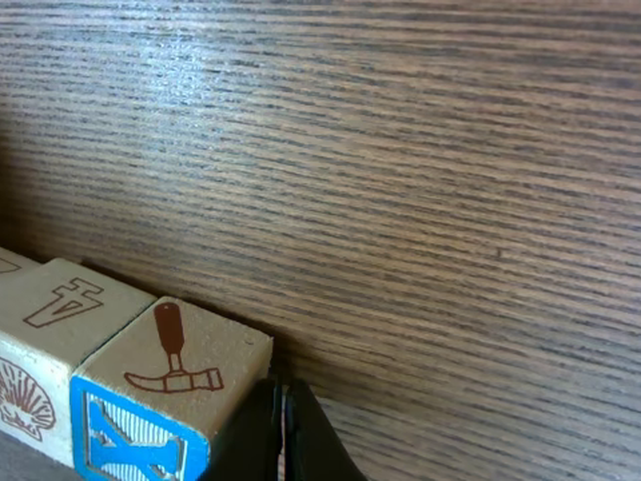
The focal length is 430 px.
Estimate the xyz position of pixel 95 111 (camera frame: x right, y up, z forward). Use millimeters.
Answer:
(-52, 30, 96)

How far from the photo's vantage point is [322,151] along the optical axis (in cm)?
8.6

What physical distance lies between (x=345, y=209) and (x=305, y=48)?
0.104 ft

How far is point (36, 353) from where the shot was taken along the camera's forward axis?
78 mm

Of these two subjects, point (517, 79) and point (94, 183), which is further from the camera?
point (94, 183)

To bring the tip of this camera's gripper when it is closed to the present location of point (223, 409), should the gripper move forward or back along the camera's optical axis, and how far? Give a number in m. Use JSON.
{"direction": "back", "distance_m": 0.018}

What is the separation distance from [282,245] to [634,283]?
65mm

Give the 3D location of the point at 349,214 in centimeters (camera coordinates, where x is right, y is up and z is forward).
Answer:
(0.6, 0.5, 8.9)

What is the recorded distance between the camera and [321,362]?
0.101 meters

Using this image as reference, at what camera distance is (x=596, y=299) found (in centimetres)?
8.3

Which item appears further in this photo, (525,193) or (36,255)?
(36,255)

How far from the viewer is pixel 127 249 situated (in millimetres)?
105

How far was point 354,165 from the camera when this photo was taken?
3.38 inches

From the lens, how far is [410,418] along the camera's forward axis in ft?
0.325

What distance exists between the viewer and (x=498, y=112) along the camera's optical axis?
0.077 m

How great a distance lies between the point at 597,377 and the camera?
3.41 inches

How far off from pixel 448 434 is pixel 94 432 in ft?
0.243

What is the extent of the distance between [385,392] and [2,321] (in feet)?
0.272

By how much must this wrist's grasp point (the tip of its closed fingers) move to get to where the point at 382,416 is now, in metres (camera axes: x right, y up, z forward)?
(0.023, -0.006, 0.006)

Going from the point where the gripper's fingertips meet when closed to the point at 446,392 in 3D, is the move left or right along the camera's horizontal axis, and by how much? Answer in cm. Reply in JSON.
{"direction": "right", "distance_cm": 3.6}

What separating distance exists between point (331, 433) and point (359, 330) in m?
0.030

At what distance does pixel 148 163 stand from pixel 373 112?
5.2 cm

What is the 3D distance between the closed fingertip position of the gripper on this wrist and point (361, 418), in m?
0.021

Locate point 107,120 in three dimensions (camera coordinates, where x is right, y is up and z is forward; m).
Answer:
(-0.049, 0.028, 0.096)

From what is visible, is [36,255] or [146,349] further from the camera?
[36,255]
